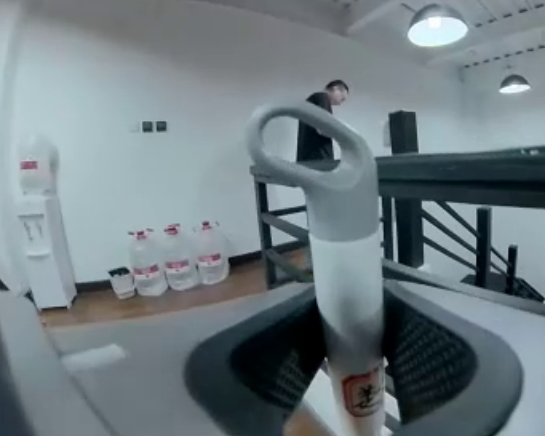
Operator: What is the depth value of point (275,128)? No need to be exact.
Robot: 2.5 m.
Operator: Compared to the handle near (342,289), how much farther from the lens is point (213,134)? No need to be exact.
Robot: 2.3 m.
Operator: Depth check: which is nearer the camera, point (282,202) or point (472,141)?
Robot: Point (282,202).
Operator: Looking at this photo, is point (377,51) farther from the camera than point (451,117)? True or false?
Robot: False.
